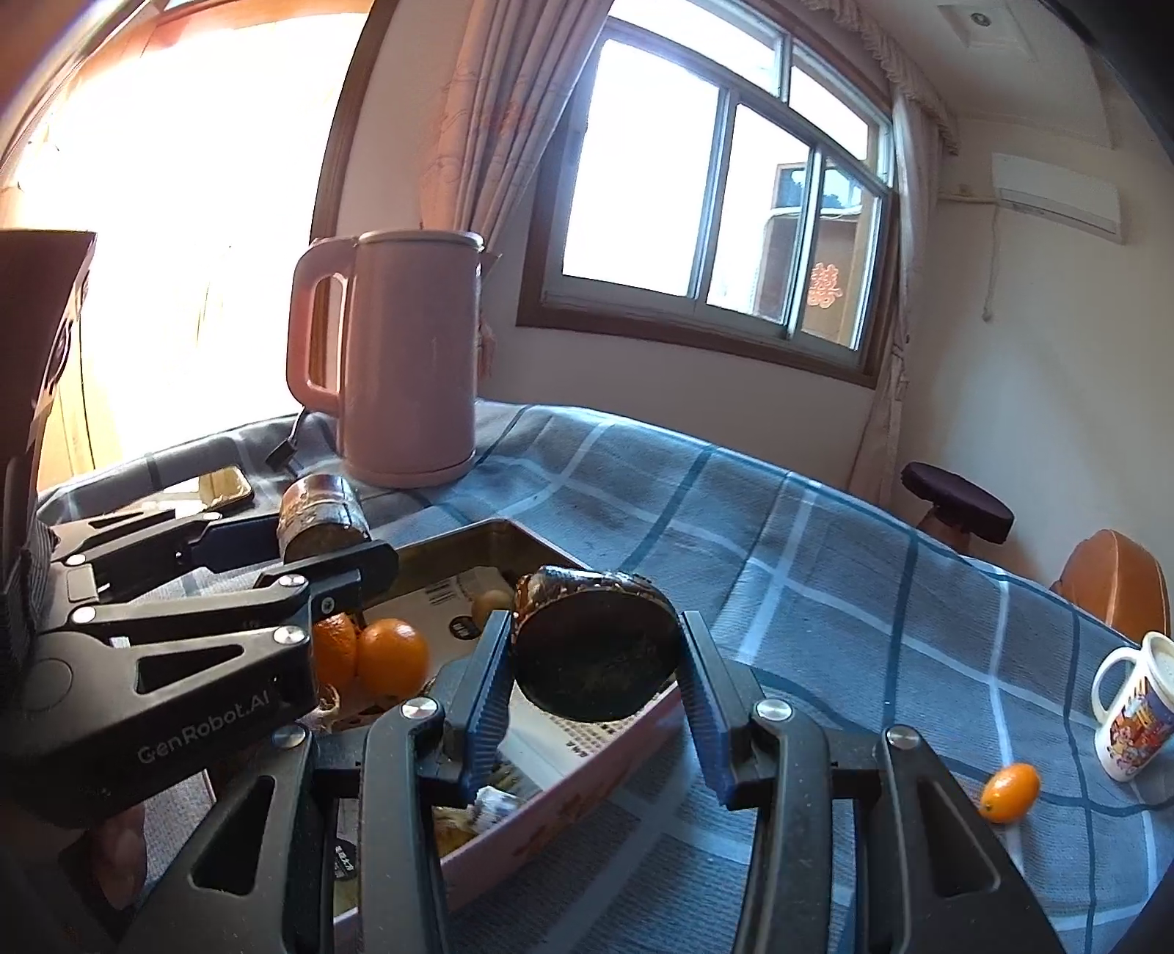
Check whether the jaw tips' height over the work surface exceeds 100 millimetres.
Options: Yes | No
No
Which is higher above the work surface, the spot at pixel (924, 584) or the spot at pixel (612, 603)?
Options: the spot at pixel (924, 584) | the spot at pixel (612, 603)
the spot at pixel (612, 603)
